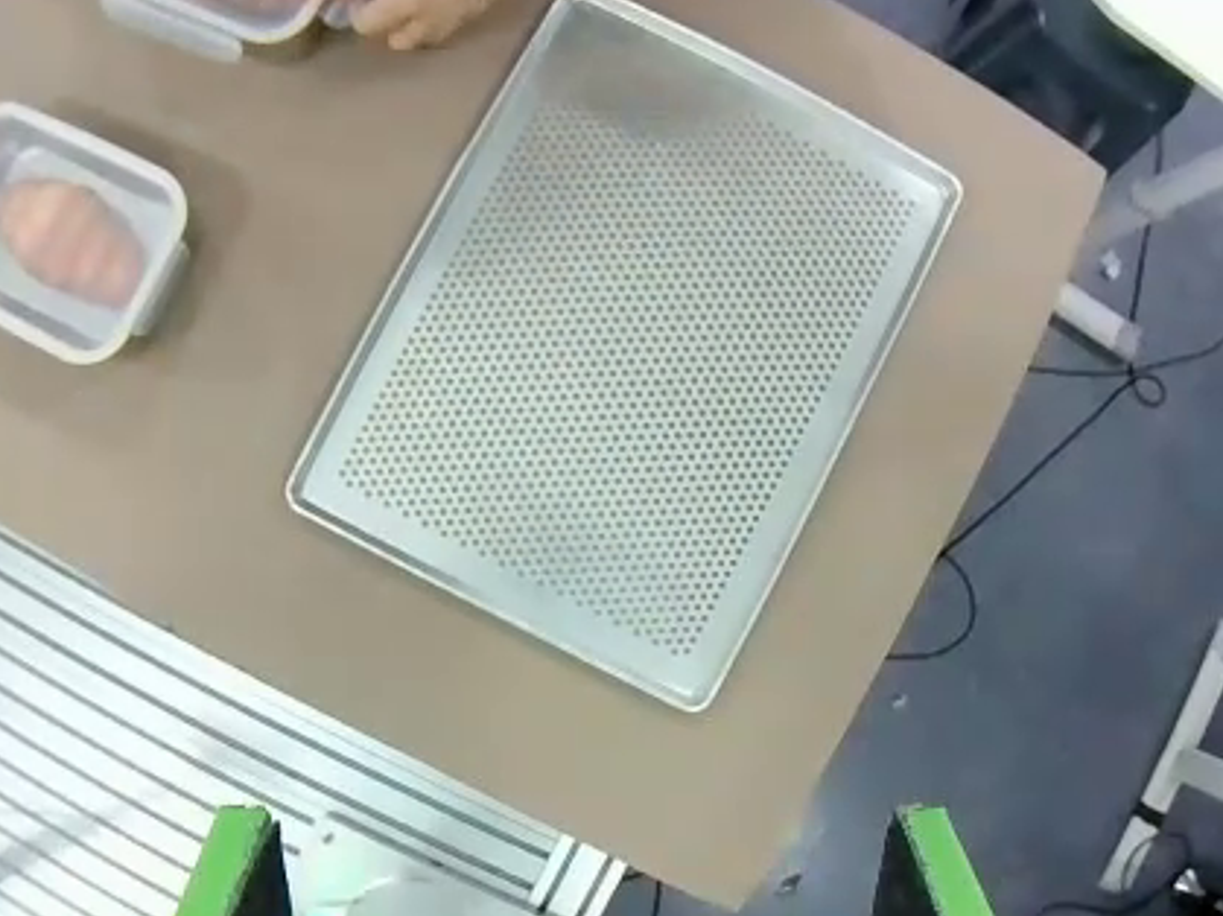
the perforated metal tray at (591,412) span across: 12 inches
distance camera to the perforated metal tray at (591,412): 27 inches
